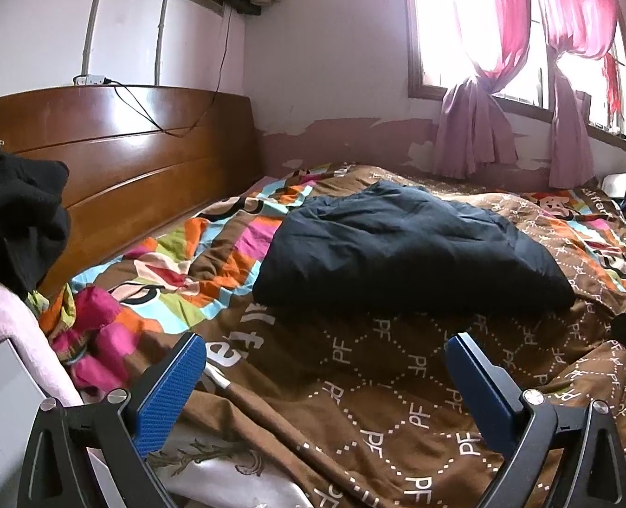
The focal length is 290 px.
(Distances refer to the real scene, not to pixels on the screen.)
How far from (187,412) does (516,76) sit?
195.0cm

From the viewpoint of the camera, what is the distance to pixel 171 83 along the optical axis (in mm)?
882

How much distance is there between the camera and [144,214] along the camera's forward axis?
760 mm

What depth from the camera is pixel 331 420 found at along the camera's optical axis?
10.40 inches

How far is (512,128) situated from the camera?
1184 mm

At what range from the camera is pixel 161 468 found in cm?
17.3

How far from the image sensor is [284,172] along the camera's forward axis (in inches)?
64.08

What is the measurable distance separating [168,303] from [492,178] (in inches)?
62.51

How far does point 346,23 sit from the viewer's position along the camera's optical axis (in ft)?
3.88

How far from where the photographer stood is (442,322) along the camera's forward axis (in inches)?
15.08

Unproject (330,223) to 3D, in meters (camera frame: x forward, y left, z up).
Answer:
(0.451, -0.028, 0.049)

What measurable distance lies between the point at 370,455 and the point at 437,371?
16.5cm

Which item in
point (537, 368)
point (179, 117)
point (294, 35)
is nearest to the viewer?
point (537, 368)

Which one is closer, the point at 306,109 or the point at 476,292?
the point at 476,292

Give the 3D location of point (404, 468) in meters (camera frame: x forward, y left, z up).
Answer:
(0.216, -0.090, -0.217)

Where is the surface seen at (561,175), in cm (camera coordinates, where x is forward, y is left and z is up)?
(112.0, -142.2, 45.2)

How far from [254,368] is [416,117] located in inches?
57.72

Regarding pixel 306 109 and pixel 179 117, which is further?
pixel 306 109

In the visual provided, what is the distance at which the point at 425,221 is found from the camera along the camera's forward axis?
405 mm

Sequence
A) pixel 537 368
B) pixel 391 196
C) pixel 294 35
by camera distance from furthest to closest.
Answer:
1. pixel 294 35
2. pixel 391 196
3. pixel 537 368

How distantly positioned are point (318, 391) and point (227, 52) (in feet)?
5.22

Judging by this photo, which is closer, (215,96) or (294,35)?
(215,96)

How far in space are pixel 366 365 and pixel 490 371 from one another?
0.996ft
